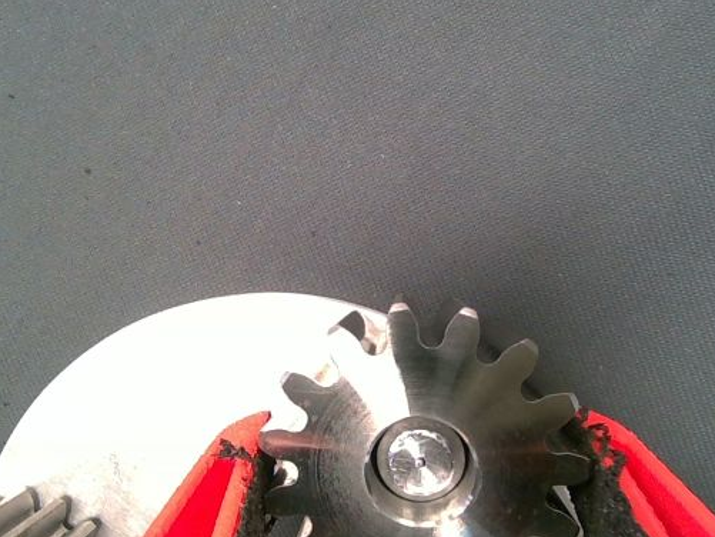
[request] Does the surface at (430, 480) or the surface at (154, 139) sit farther from the camera?
[reply] the surface at (154, 139)
[request] Are the camera and the surface at (568, 219) less than 0.3 m apart?
[reply] yep
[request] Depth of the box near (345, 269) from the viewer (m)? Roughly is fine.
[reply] I can't find the box in this picture.
